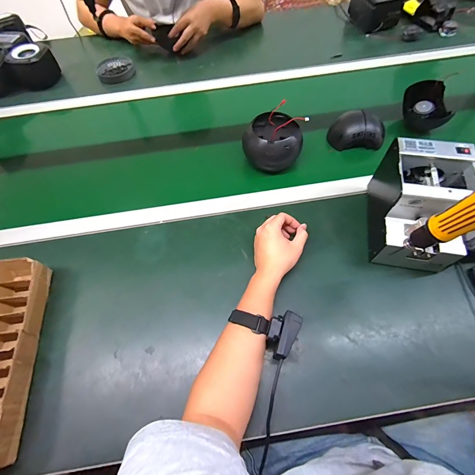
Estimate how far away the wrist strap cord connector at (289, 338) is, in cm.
42.4
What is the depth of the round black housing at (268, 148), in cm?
63.7
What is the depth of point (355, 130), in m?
0.631
